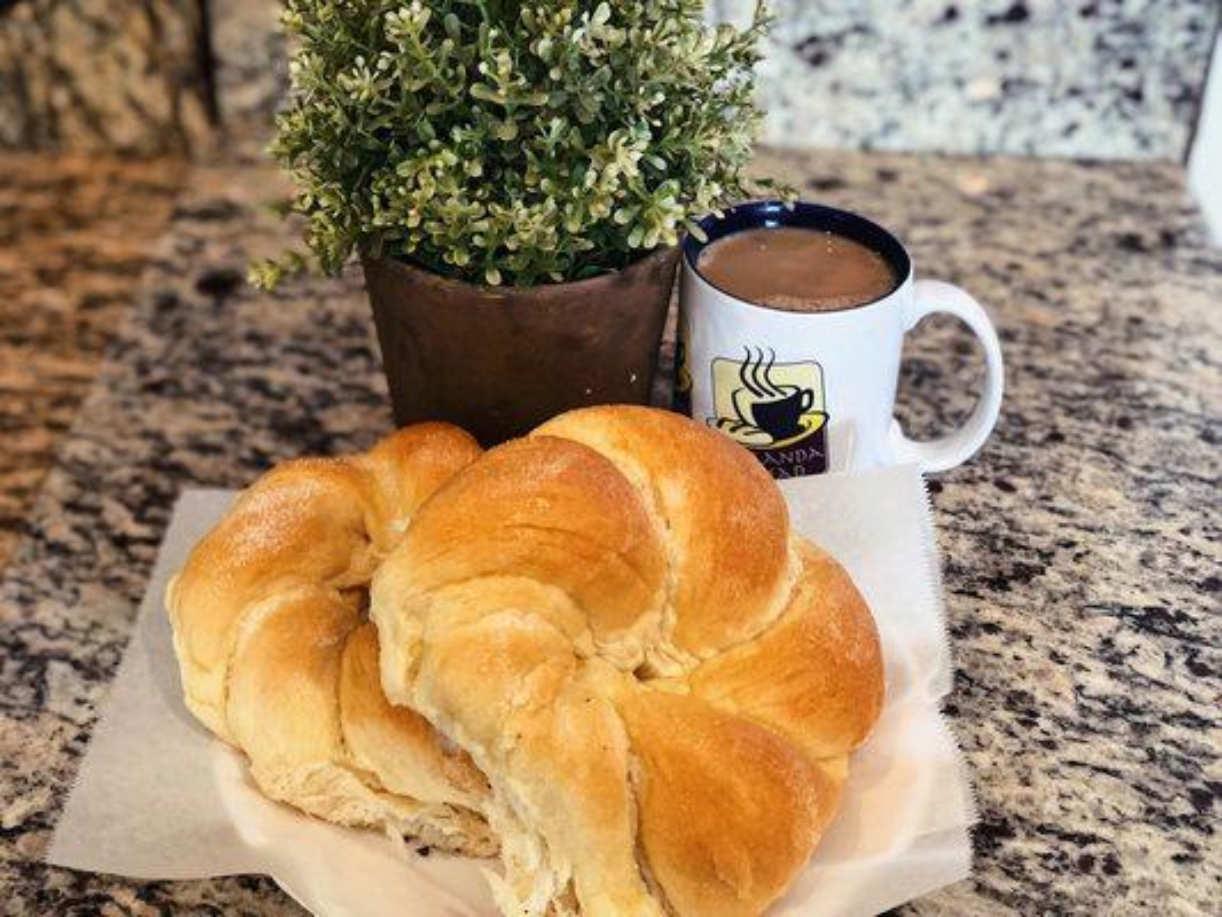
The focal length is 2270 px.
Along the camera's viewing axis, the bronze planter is 0.79 m out.
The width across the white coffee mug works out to 0.10 m.
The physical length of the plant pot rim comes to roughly 0.11 m.
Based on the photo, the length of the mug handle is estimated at 0.07 m.
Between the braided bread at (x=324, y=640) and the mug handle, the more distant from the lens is the mug handle.
